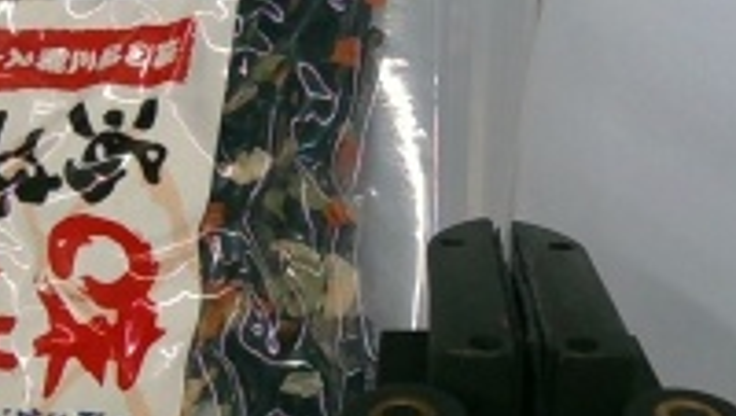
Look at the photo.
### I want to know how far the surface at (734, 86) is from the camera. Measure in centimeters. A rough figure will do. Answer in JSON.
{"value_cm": 14}

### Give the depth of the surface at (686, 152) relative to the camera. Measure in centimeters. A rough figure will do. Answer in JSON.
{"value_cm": 14}

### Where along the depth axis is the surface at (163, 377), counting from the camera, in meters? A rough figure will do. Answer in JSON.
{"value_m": 0.13}

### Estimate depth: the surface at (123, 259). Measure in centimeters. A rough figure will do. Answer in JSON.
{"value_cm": 14}

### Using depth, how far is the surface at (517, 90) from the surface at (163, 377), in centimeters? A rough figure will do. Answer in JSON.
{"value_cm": 8}

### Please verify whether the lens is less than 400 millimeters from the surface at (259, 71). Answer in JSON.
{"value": true}

